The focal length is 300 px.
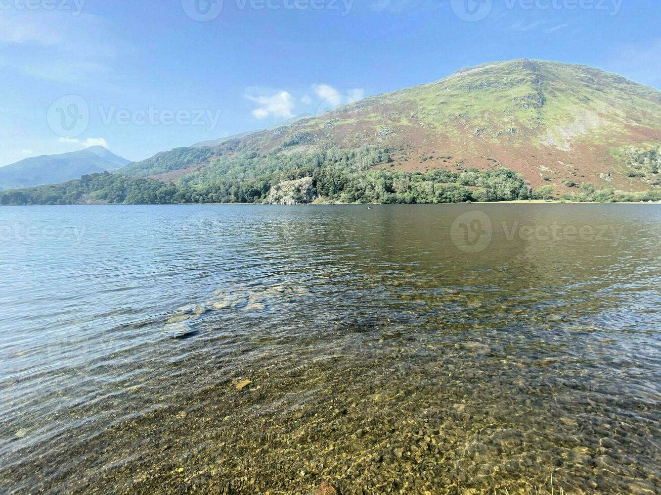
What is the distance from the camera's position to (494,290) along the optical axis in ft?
77.3

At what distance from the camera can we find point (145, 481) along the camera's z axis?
7691 mm

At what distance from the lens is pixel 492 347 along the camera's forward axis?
1437 centimetres

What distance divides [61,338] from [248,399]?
39.6ft

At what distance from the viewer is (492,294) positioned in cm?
2269

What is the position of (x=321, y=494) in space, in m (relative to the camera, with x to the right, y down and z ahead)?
(-0.22, 6.05, 7.37)

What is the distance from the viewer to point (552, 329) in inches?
647

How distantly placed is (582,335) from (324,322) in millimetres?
13555

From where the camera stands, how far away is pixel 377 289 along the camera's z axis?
2411 cm

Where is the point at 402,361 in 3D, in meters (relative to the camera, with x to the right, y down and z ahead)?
(3.18, 5.04, 13.26)

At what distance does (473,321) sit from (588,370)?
5813 millimetres

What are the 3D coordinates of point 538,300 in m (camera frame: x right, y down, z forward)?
(14.58, 3.73, 21.09)

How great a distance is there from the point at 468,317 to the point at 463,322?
35.3 inches

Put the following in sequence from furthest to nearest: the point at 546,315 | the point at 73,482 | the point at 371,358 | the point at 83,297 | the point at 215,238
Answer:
1. the point at 215,238
2. the point at 83,297
3. the point at 546,315
4. the point at 371,358
5. the point at 73,482

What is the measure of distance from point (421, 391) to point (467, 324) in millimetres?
7500

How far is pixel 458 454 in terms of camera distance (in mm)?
8461

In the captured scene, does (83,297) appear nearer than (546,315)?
No

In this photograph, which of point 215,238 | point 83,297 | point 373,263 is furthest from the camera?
point 215,238

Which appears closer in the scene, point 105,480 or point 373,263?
point 105,480

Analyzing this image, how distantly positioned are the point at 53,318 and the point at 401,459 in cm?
2134

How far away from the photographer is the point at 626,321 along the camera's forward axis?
17.4 metres

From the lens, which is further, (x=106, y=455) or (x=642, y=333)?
(x=642, y=333)

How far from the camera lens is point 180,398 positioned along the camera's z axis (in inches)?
430
